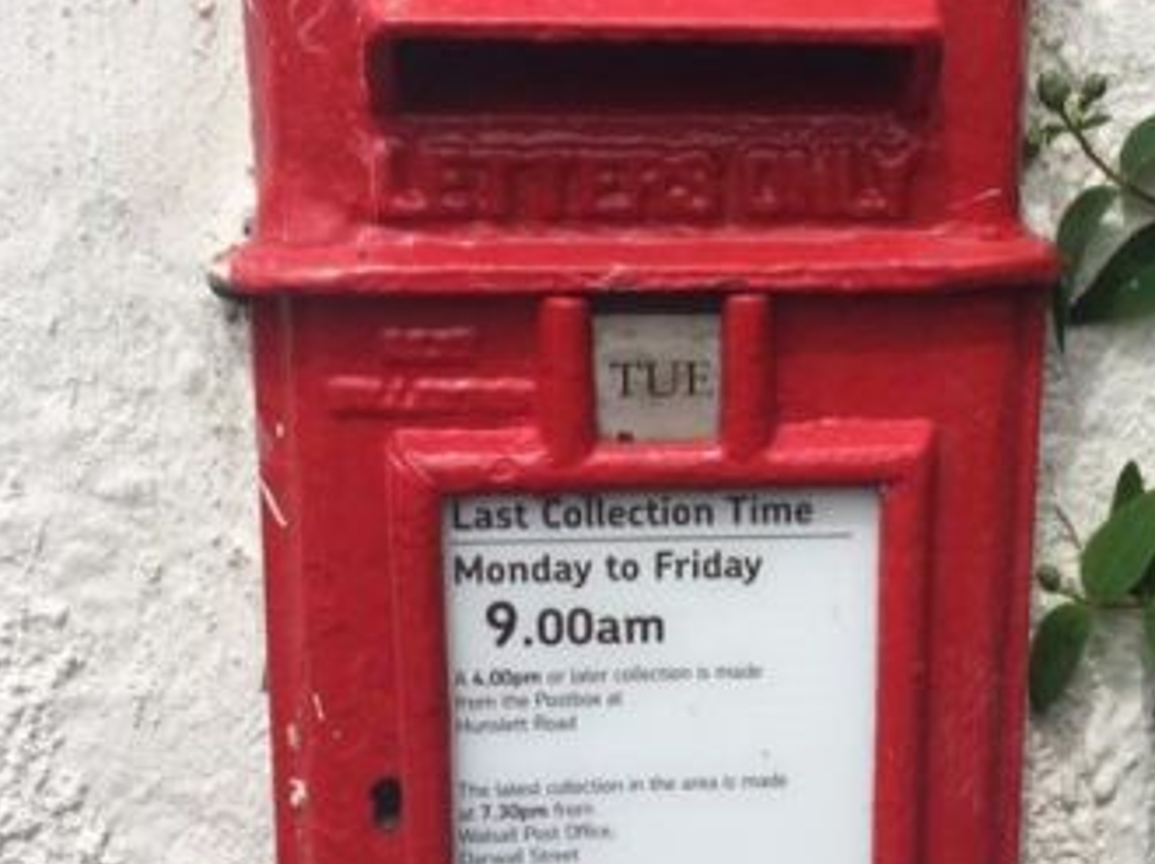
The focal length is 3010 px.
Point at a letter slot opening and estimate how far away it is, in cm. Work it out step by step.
Pixel: (642, 29)
Edges: (362, 29), (936, 29)
Span in the image = 936 - 362 = 574 px
Real span ≈ 16.1 cm
Distance from the camera = focal length × real span / span in the image = 3010 × 16.1 / 574 = 84.4 cm
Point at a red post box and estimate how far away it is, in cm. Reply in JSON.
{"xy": [645, 397], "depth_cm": 88.8}
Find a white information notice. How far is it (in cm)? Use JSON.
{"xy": [663, 795], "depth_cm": 91.8}
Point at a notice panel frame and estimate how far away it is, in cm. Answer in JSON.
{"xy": [894, 778], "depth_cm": 91.6}
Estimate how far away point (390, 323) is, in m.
0.87
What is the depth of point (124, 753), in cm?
92.1
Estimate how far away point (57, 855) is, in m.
0.92
